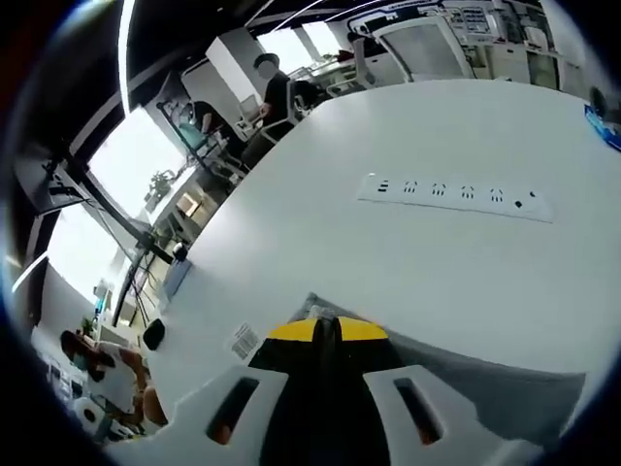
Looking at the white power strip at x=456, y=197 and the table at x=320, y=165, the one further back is the table.
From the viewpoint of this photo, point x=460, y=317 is 14 cm away.
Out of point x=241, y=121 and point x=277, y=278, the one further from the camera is point x=241, y=121.
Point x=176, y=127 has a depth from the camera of 123 cm.
